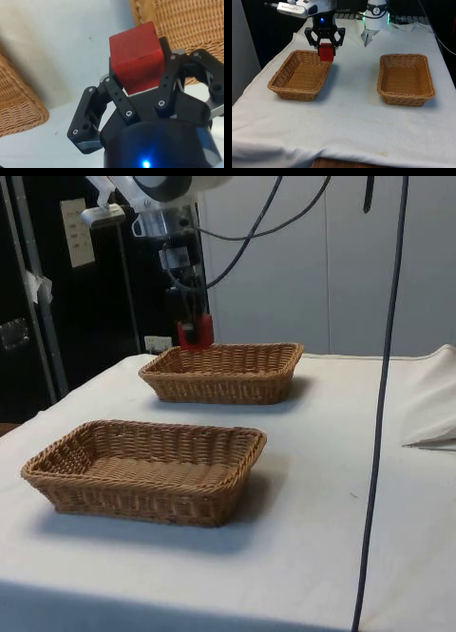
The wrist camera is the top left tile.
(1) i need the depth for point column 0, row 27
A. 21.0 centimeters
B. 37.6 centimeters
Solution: B.
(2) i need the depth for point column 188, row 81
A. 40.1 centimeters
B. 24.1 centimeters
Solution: A.
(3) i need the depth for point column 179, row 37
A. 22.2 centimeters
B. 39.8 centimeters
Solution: B.
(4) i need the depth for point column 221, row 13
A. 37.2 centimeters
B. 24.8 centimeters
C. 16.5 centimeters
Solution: A.
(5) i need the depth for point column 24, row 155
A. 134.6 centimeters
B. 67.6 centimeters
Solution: B.
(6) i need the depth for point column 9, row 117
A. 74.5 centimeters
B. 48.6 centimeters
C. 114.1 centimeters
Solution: B.
